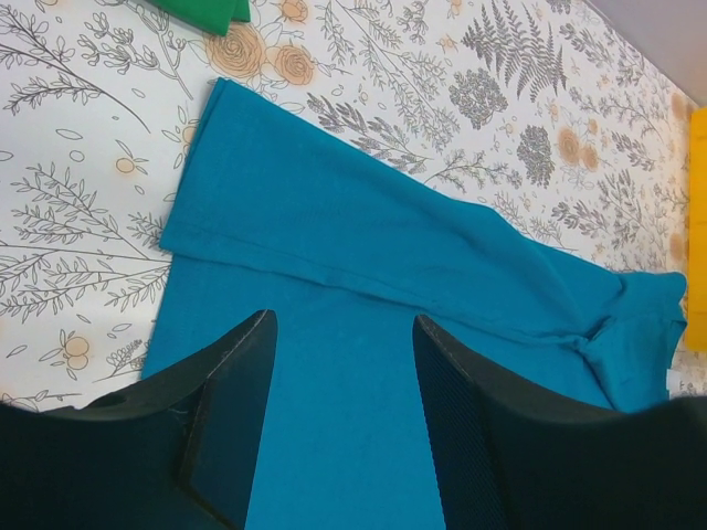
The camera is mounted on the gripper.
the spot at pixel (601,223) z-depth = 479 millimetres
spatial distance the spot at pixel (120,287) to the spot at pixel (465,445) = 203 millimetres
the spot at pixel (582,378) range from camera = 439 millimetres
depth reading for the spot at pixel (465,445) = 82 millimetres
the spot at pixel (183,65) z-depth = 249 millimetres
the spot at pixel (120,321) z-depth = 226 millimetres
